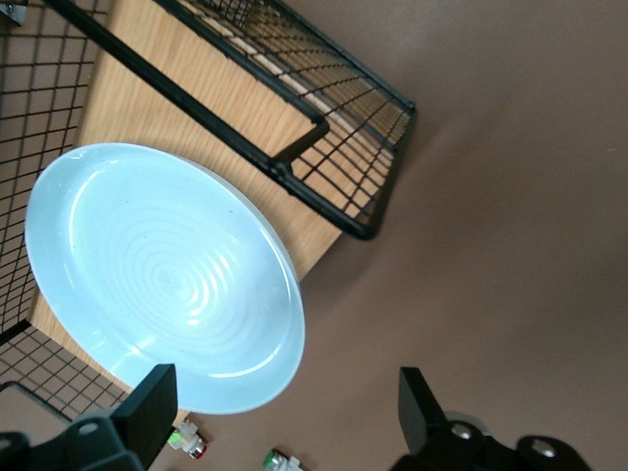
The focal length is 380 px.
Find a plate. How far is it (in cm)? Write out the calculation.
Position in the image: (160, 267)
Edges: (53, 162), (281, 389)
Size in the image = √((281 − 53)² + (389 − 162)²) = 322 px
Actual size ≈ 18.0 cm
Distance = focal length × actual size ÷ size in the image = 380 × 18.0 ÷ 322 = 21.2 cm
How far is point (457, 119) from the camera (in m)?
0.306
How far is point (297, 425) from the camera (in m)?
0.530
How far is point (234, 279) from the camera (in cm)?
22.0
